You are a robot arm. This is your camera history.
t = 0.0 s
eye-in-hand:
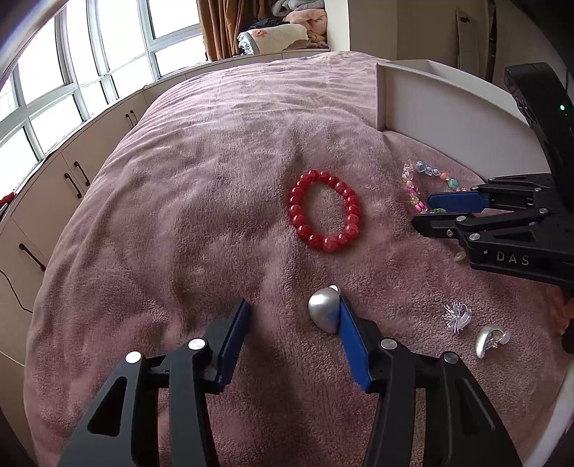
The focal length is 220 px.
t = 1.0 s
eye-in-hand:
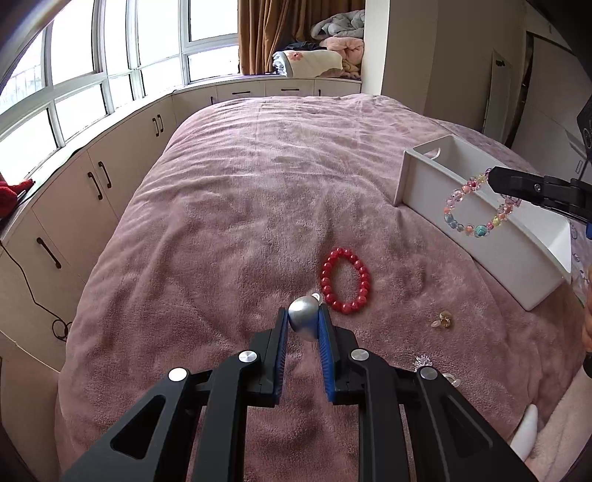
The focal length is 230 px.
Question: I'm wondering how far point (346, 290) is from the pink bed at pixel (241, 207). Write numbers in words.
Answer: eighteen centimetres

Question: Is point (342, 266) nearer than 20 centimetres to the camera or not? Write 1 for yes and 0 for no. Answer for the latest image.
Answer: 0

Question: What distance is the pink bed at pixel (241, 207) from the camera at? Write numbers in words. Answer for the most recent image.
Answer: thirty centimetres

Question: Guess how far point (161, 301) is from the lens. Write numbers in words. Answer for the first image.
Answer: twelve centimetres

